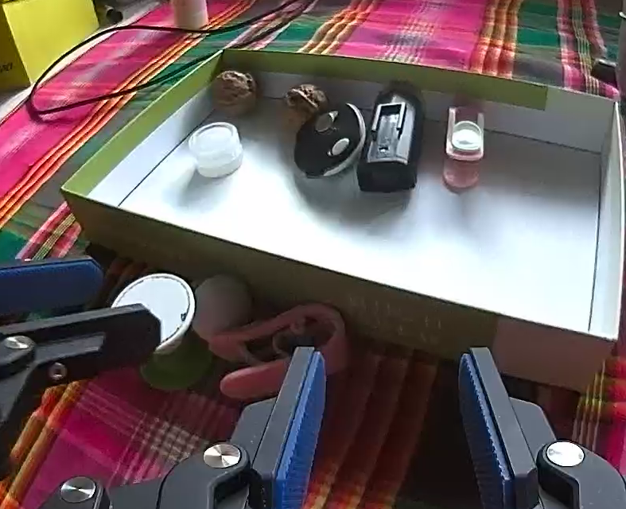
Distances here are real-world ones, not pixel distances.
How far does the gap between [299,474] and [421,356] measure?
94 millimetres

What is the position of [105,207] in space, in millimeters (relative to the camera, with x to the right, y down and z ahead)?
(-92, -20, 201)

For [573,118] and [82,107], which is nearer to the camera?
[573,118]

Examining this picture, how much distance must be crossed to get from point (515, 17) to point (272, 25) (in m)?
0.22

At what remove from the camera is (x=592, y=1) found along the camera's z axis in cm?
39.2

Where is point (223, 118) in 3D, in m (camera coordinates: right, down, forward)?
(-0.057, -0.084, 0.296)

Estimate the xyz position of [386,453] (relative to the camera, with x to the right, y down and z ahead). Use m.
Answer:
(0.023, 0.065, 0.149)

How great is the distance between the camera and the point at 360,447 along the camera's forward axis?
15.3 cm

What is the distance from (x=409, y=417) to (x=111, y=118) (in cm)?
29.8

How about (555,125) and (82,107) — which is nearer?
(555,125)

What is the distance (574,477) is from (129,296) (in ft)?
0.50

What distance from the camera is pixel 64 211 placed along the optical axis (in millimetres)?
268

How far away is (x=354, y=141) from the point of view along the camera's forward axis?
0.739ft

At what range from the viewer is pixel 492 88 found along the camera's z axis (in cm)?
23.2

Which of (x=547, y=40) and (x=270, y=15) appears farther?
(x=270, y=15)

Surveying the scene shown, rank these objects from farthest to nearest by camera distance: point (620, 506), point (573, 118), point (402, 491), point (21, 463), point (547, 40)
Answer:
point (547, 40) > point (573, 118) > point (21, 463) > point (402, 491) > point (620, 506)

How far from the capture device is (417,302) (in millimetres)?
148

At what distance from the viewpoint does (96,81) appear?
1.258 ft

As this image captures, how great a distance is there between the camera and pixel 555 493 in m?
0.07

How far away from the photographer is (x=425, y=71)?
0.24m

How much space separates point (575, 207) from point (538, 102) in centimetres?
6.1

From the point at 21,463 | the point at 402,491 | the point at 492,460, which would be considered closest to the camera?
the point at 492,460

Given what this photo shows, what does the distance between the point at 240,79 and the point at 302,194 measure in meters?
0.09
